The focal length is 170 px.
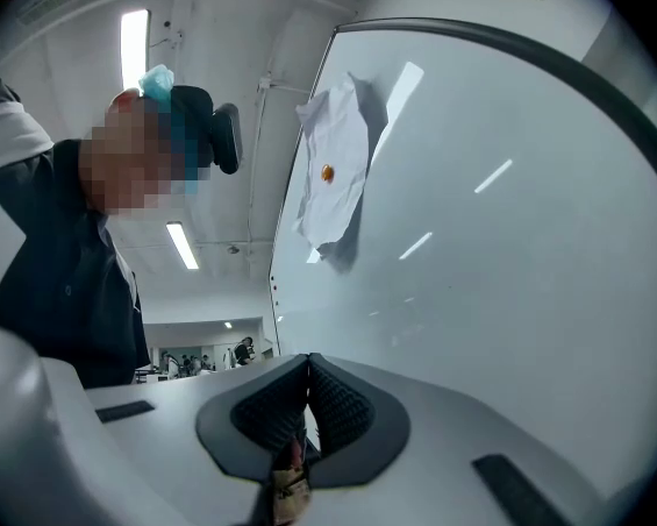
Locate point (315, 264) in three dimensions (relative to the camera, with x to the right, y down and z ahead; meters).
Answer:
(-0.029, 0.004, 0.399)

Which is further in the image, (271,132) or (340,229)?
(271,132)

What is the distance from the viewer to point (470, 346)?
119 millimetres

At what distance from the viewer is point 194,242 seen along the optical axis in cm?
230.0

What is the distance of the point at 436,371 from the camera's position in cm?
14.5

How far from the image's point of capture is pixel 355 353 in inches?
10.68

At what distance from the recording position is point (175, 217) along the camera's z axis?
71.69 inches

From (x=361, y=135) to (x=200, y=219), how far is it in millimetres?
2547

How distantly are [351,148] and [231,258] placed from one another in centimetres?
320.3

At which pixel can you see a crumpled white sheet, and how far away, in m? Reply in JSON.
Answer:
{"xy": [335, 173], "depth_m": 0.292}

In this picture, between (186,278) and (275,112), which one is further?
(186,278)

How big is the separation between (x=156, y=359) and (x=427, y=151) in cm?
595.2

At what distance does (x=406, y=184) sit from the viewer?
0.173m

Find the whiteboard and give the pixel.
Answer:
(499, 243)

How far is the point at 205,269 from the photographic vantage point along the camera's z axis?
9.540 feet

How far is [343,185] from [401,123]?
5.05 inches

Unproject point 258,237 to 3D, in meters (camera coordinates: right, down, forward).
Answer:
(-1.102, -0.405, 2.657)

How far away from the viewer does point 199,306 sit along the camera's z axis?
117.66 inches

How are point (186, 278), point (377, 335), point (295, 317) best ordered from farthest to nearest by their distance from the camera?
point (186, 278)
point (295, 317)
point (377, 335)
